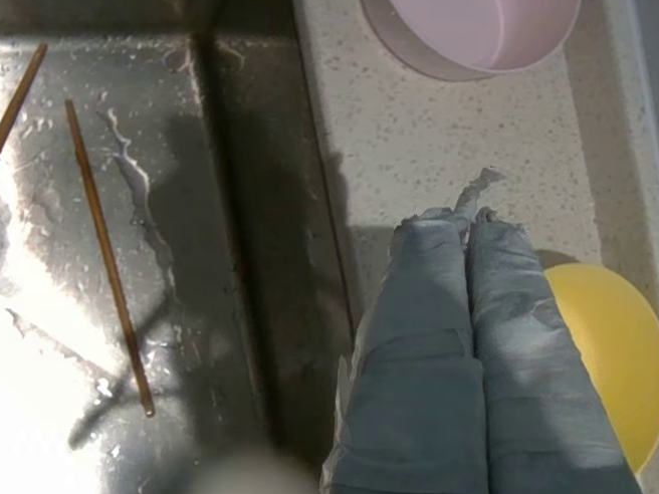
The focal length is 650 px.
As the crow flies, the surface at (288, 108) to the surface at (236, 37) is 9 cm.
As the crow flies, the surface at (135, 357) to the surface at (252, 164) is 17 cm.
As the crow flies, the surface at (17, 42) to the surface at (232, 485) is 35 cm.
From the viewpoint of this photo, the surface at (236, 37) is 43 cm away.
Judging by eye, the surface at (17, 42) is 48 cm from the camera.
